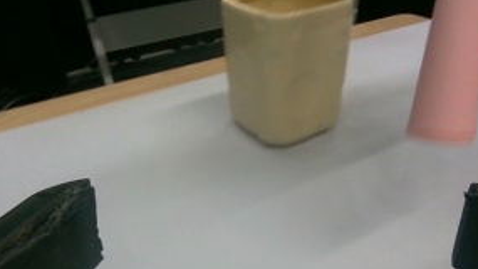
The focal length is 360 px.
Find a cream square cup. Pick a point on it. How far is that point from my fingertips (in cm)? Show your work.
Where the fingertips would meet: pixel (274, 203), depth ≈ 11.2 cm
Cream square cup: pixel (287, 61), depth ≈ 26.0 cm
Ahead = object depth - fingertip depth = 26.0 - 11.2 = 14.8 cm
Right of the fingertips ≈ 2.3 cm
Down from the fingertips ≈ -9.3 cm
Distance = √(ahead² + right² + down²) = √(14.8² + 2.3² + (-9.3)²) = 17.6 cm
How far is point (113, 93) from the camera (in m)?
0.461
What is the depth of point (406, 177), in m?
0.278
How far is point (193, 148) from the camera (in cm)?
32.0
